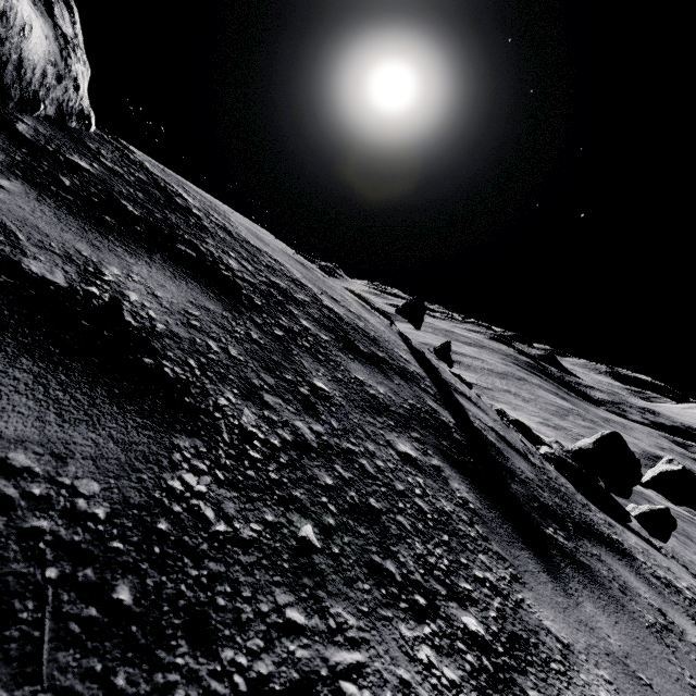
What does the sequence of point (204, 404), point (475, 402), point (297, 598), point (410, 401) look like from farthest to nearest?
point (475, 402) → point (410, 401) → point (204, 404) → point (297, 598)

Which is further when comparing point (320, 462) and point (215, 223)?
point (215, 223)

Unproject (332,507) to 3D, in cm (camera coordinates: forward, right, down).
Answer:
(116, -5, 53)

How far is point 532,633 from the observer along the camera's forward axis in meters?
1.29

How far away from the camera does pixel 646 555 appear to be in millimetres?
3873

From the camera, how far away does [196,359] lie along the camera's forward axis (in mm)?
1290

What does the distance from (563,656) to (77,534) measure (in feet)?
5.44

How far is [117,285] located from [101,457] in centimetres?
80

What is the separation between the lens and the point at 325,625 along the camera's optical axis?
820 millimetres

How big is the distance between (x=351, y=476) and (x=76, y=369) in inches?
38.2

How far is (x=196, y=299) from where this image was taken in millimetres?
1656

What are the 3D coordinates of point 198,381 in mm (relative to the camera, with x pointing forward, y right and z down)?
(1202, -517, 115)

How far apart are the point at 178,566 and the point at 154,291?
1.12 meters

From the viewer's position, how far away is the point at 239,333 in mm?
1686

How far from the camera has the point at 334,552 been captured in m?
1.01

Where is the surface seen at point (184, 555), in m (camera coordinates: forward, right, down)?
(0.73, -0.34, 0.44)

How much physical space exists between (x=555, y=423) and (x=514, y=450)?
2535 inches

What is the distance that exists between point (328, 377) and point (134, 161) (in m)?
2.45

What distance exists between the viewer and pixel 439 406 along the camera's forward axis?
323 cm

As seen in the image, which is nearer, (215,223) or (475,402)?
(215,223)

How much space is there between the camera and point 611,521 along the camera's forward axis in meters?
4.38

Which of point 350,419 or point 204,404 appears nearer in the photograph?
point 204,404

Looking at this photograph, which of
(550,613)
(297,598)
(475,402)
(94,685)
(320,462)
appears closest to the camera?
(94,685)
